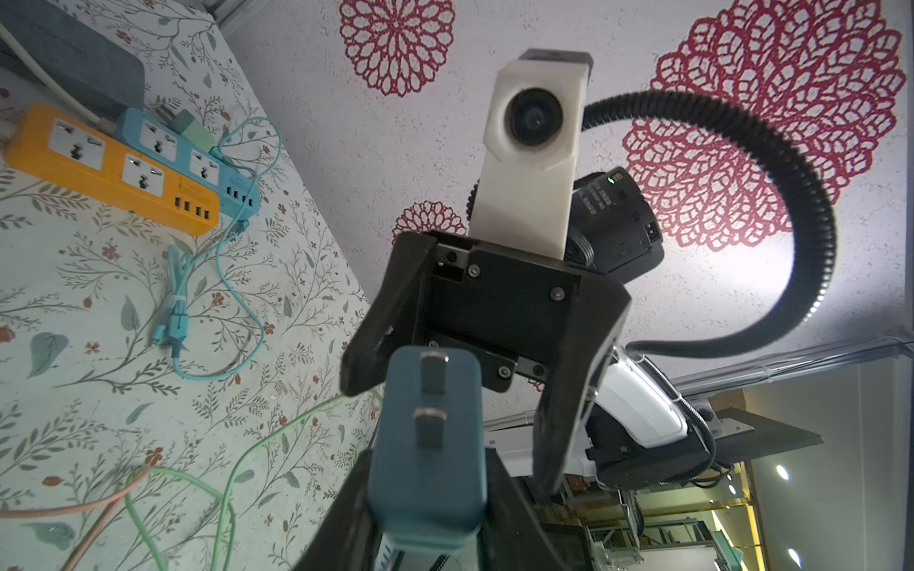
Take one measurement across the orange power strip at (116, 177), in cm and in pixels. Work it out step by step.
Actual size ~ 5.6 cm
Opposite edges: (104, 202), (131, 149)
Apparent size = sqrt((131 - 104)**2 + (202 - 149)**2) = 59 px
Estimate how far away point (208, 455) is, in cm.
32.2
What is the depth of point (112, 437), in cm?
26.3
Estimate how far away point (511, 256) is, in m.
0.15
